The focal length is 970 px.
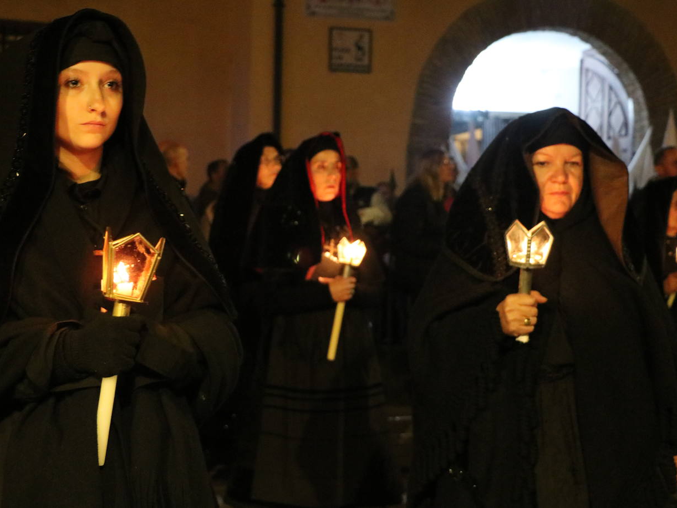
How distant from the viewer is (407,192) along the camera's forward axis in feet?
26.6

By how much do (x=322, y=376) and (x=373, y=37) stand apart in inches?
264

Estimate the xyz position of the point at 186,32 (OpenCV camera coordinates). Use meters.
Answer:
(-1.80, -2.62, 11.47)

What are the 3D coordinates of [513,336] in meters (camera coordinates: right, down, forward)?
(0.64, 0.30, 3.56)

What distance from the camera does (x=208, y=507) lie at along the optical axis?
2.75 meters

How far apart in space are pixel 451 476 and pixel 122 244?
175 centimetres

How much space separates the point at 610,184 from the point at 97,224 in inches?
82.5

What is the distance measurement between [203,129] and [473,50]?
11.1 ft

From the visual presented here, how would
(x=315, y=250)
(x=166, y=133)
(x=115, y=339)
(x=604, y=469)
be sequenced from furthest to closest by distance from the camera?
(x=166, y=133) → (x=315, y=250) → (x=604, y=469) → (x=115, y=339)

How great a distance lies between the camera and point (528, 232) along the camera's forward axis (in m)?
3.26

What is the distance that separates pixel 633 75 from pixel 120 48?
1079 cm

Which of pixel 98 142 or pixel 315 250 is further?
pixel 315 250

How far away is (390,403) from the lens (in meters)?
8.19

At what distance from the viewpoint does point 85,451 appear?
99.4 inches

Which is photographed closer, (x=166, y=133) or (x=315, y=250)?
(x=315, y=250)

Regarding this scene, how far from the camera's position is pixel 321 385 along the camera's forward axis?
5480mm

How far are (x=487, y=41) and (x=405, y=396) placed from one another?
17.5 ft

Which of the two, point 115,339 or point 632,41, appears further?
point 632,41

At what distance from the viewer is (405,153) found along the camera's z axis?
11527 millimetres

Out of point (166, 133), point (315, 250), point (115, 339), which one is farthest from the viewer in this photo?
point (166, 133)

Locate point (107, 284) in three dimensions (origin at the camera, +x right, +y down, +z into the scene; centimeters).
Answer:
(-60, 8, 250)

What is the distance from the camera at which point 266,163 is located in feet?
21.2

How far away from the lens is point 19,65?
109 inches
